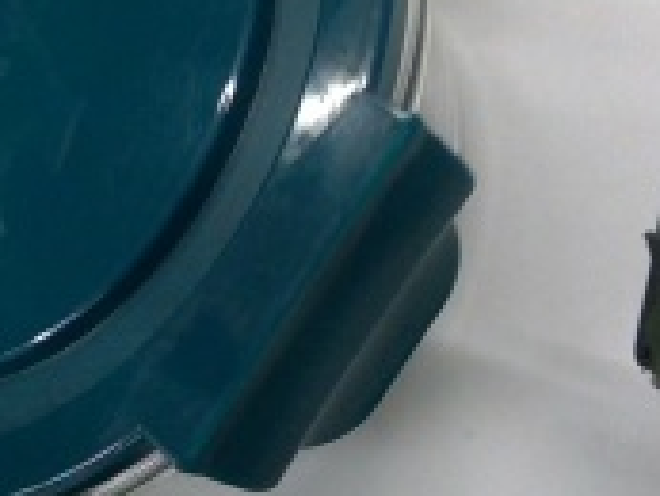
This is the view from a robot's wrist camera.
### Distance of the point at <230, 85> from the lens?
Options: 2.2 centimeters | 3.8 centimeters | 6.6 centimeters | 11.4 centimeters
11.4 centimeters

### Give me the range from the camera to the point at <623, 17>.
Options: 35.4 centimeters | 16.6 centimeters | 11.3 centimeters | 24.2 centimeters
16.6 centimeters

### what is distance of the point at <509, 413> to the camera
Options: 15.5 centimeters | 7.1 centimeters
15.5 centimeters

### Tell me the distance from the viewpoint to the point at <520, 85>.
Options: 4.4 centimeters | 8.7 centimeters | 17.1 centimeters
17.1 centimeters

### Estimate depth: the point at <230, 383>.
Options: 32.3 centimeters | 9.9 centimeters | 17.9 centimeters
9.9 centimeters

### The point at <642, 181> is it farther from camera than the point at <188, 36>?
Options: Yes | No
Yes

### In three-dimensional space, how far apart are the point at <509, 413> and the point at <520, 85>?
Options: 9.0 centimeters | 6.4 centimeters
6.4 centimeters

